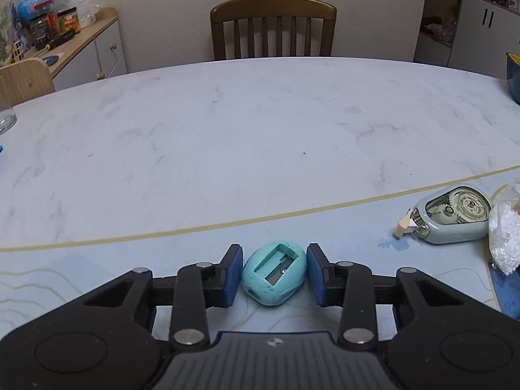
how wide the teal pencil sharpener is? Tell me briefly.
Best guess: 0.04 metres.
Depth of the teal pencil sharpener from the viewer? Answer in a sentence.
The depth is 0.14 metres.
